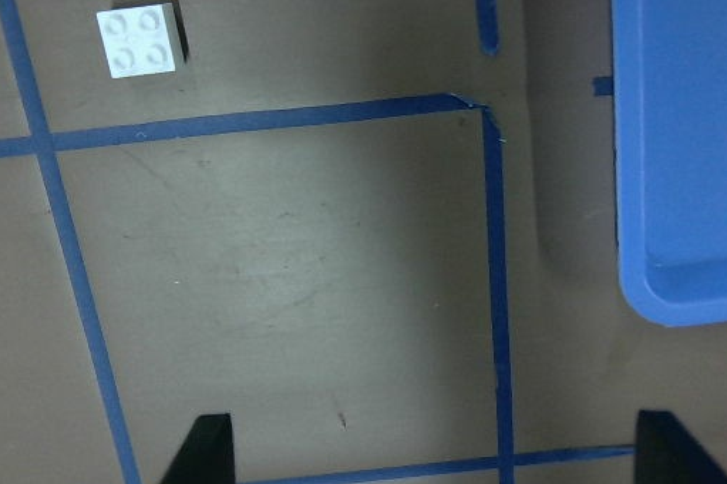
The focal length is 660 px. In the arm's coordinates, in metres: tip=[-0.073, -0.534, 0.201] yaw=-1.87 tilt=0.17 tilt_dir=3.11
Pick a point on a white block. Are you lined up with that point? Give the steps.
White block: at (141, 37)
Where the gripper would land: (392, 180)
Error right in the image ≈ -0.122 m
Error up in the image ≈ 0.082 m
Image right, in the arm's axes = (cos(yaw), sin(yaw)) = (cos(-1.87), sin(-1.87)) = (-0.295, -0.956)
Image up, in the arm's axes = (-sin(yaw), cos(yaw)) = (0.956, -0.295)
Move = error right × image right + error up × image up = -0.122 × (-0.295, -0.956) + 0.082 × (0.956, -0.295) = (0.114, 0.092) m
Goal = tip + move = (-0.073, -0.534) + (0.114, 0.092) = (0.041, -0.442) m
Length of the move = √(0.114² + 0.092²) = 0.146 m
Lined up (within 0.02 m)? 0.146 ≥ 0.02, so no
